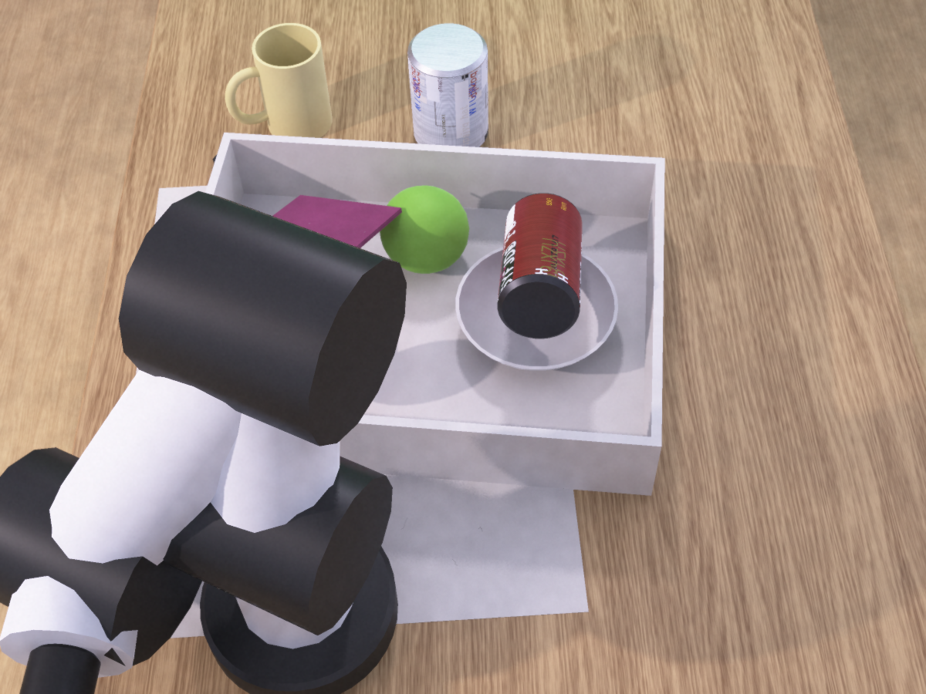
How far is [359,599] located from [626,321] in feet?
1.15

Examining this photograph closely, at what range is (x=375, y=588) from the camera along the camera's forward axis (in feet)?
2.89

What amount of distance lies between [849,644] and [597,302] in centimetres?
34.7

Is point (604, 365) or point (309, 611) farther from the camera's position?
point (604, 365)

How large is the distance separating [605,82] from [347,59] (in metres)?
0.27

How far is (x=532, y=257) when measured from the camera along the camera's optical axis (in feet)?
3.15

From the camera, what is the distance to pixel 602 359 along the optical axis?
3.396ft

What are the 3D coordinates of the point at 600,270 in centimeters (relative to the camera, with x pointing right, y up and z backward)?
(12.0, 6.7, -105.2)

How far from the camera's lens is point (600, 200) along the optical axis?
1116mm

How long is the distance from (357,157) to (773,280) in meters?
0.39

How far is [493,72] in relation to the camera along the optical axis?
125.7cm

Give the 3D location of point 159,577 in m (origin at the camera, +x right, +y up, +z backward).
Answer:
(-0.197, -0.149, -0.784)

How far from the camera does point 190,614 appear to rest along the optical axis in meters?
0.91

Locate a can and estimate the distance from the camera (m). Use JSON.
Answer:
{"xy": [541, 267], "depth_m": 0.949}

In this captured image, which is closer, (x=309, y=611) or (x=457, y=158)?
(x=309, y=611)

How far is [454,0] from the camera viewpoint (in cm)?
132.6

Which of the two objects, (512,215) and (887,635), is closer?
(887,635)

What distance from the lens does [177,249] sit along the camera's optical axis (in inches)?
25.00
